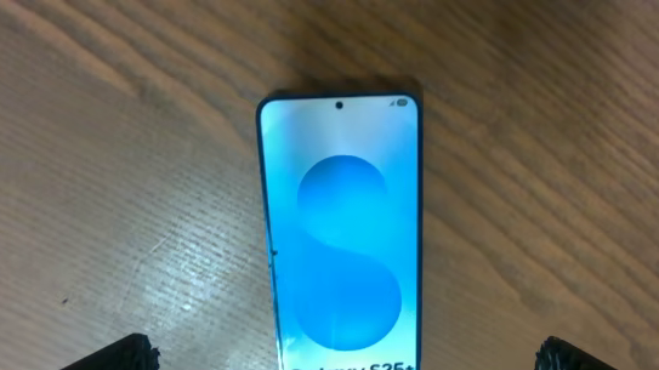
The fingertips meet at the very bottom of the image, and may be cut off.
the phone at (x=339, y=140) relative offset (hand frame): 4 mm to the left, 25 mm up, 109 mm forward
